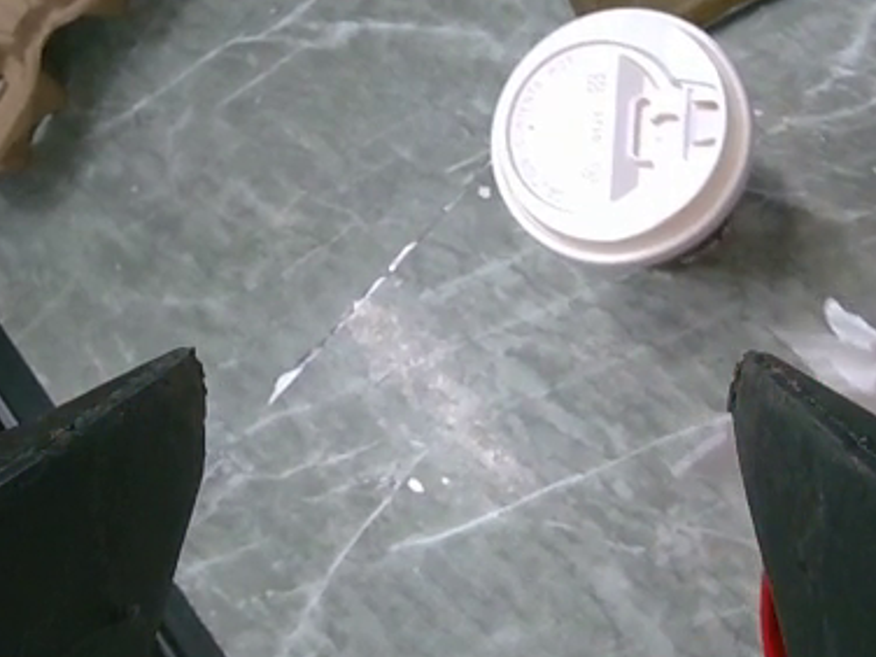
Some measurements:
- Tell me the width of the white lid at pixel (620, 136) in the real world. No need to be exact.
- 85 mm.
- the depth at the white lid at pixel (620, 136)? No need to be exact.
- 303 mm.
